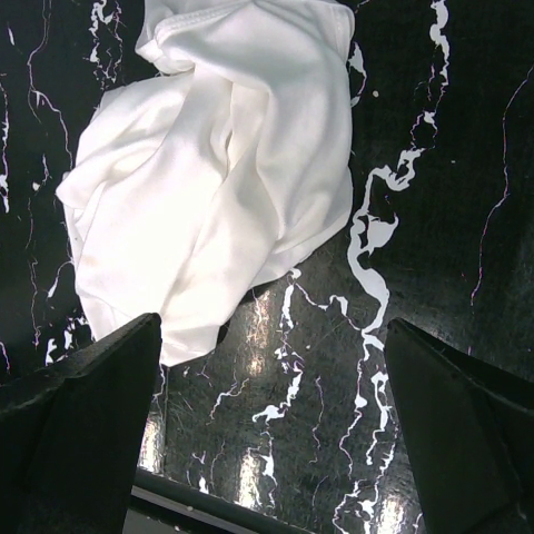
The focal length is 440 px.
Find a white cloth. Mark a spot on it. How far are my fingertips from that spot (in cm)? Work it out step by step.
Where the fingertips would meet: pixel (269, 328), depth ~ 14.9 cm
White cloth: pixel (207, 183), depth ~ 19.6 cm
Ahead = object depth - fingertip depth = 19.6 - 14.9 = 4.7 cm
Right of the fingertips ~ -2.8 cm
Down from the fingertips ~ -5.9 cm
Straight-line distance = sqrt(ahead**2 + right**2 + down**2) = sqrt(4.7**2 + (-2.8)**2 + (-5.9)**2) = 8.0 cm
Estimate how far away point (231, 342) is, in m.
0.270
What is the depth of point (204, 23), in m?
0.195
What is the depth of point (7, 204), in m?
0.310
